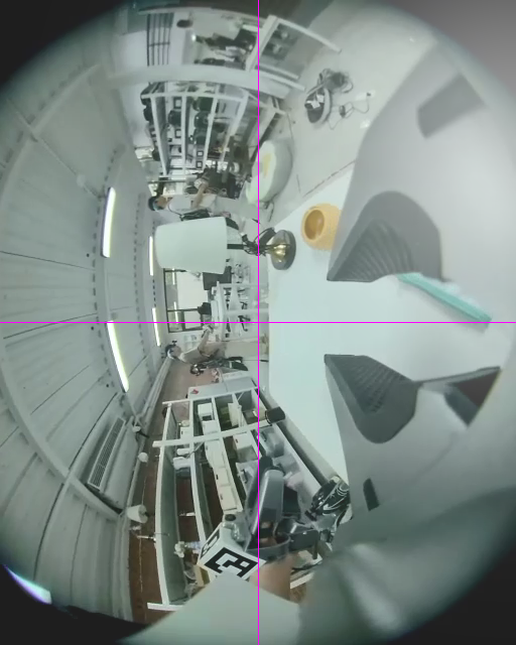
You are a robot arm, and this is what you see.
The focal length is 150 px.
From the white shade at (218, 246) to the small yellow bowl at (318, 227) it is 24 cm.
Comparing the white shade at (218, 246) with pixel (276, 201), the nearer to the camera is the white shade at (218, 246).
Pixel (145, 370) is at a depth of 356 cm.
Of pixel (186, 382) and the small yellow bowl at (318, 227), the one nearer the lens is the small yellow bowl at (318, 227).
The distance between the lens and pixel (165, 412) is 230 cm.
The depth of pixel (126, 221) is 249 cm.
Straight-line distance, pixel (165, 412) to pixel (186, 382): 177 cm.
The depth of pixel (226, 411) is 261 cm.
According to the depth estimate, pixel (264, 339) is 246 cm from the camera.
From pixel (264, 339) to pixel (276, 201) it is 205 cm.
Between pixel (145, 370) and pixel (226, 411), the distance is 268 cm.
